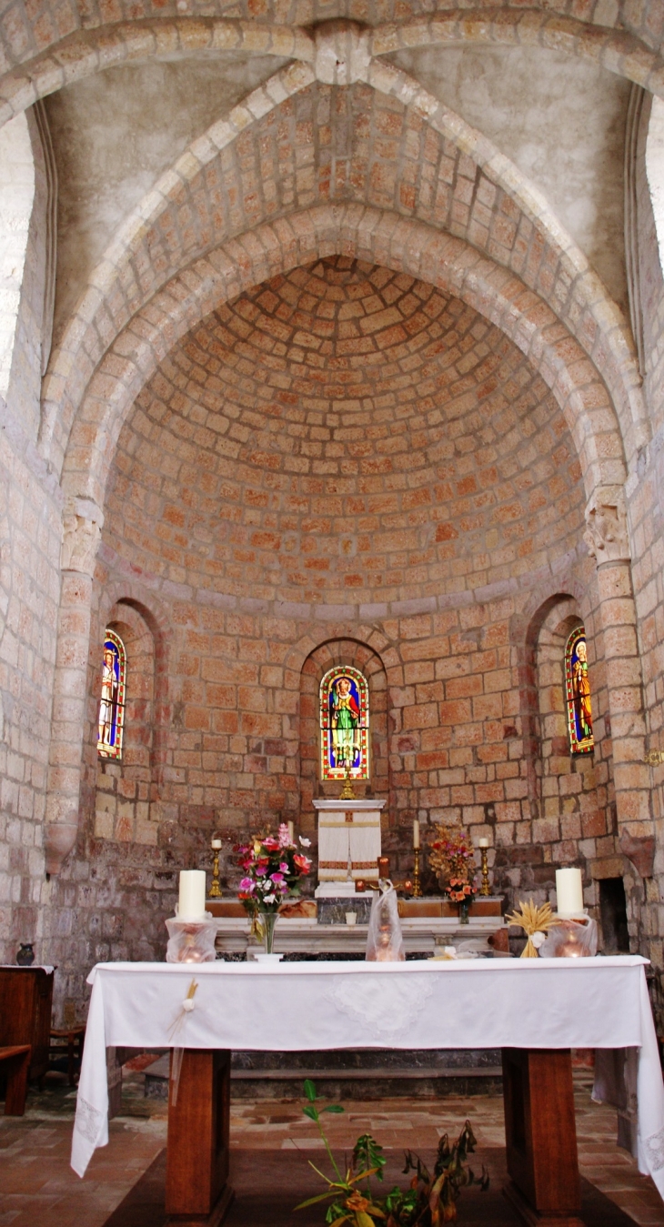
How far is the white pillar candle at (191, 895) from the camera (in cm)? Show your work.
Edge pixels: (191, 869), (191, 920)
Real span ≈ 22.4 cm
Span in pixels = 920 − 869 = 51 px
Focal length ≈ 980 px
Distance = focal length × real span / span in pixels = 980 × 22.4 / 51 = 430.4 cm
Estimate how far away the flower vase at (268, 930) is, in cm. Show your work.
Edge pixels: (268, 912), (268, 954)
Real span ≈ 21.5 cm
Span in pixels = 954 − 912 = 42 px
Distance = focal length × real span / span in pixels = 980 × 21.5 / 42 = 501.7 cm
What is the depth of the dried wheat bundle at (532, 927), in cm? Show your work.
Edge pixels: (530, 900), (530, 957)
Real span ≈ 25.9 cm
Span in pixels = 957 − 900 = 57 px
Distance = focal length × real span / span in pixels = 980 × 25.9 / 57 = 445.3 cm
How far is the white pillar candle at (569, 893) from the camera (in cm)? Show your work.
Edge pixels: (567, 867), (569, 918)
Real span ≈ 22.4 cm
Span in pixels = √((569 − 567)² + (918 − 867)²) = 51 px
Distance = focal length × real span / span in pixels = 980 × 22.4 / 51 = 430.4 cm
